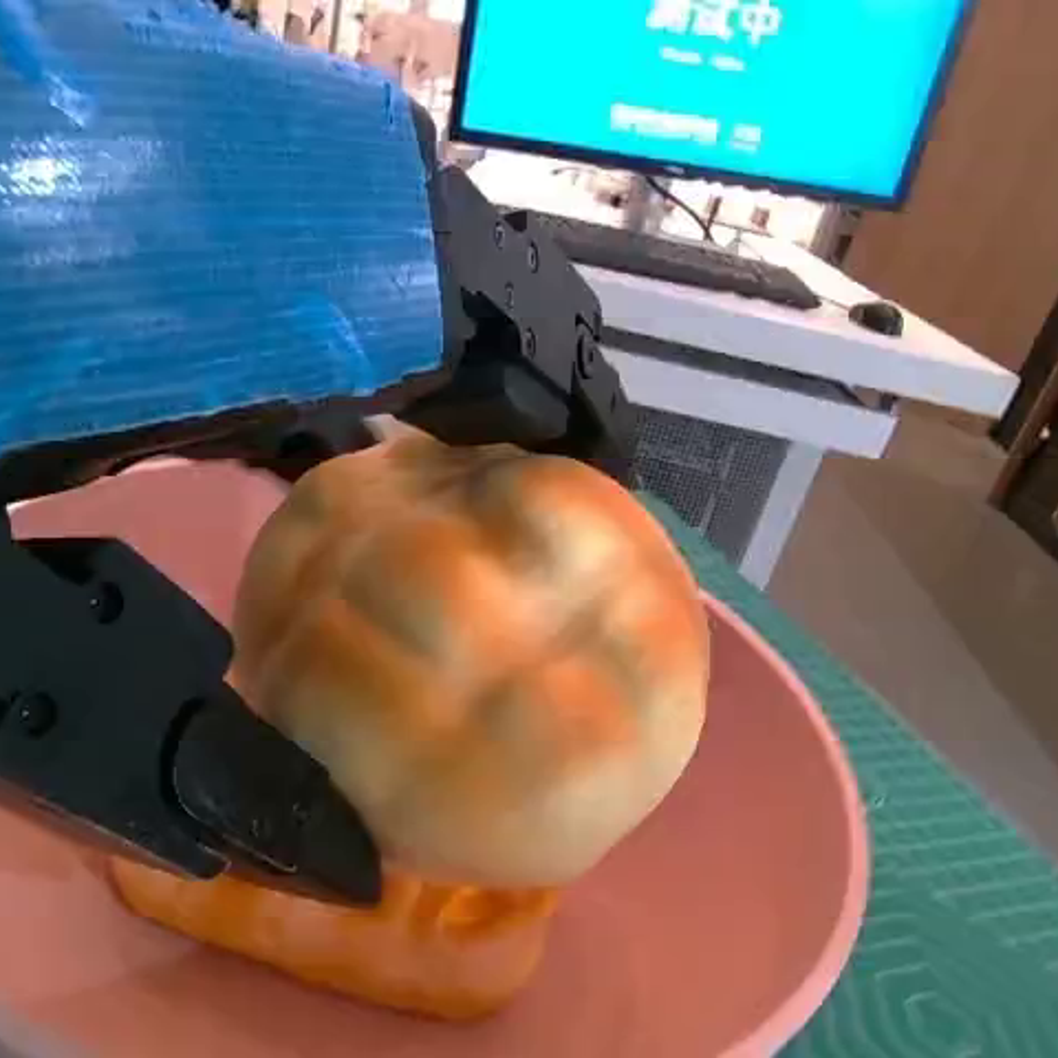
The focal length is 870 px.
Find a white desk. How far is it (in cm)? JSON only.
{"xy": [739, 309], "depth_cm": 100.8}
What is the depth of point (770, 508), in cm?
140.0
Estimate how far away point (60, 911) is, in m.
0.178
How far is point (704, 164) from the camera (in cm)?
108.6
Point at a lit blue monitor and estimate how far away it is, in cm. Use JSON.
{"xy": [717, 76], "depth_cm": 104.4}
